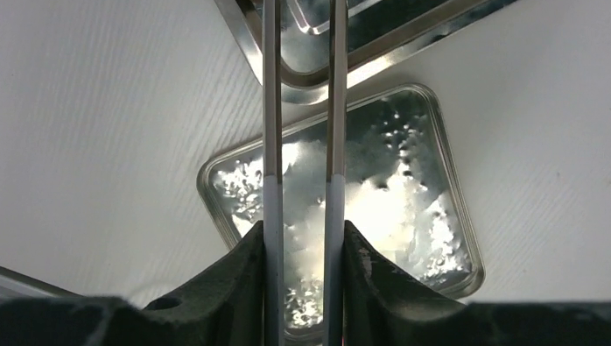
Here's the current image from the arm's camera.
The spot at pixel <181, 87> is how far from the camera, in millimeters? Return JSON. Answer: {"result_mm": 269}
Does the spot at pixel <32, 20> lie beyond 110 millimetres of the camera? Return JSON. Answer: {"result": true}
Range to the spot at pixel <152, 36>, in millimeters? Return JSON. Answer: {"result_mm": 258}
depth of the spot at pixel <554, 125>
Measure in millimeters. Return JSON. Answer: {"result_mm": 277}
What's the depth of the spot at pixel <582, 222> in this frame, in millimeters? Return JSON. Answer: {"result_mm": 301}
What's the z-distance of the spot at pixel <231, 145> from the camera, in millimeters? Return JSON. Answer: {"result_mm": 281}
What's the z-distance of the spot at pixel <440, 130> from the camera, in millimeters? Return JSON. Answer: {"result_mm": 277}
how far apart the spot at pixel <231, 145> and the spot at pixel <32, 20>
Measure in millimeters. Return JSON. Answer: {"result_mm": 154}
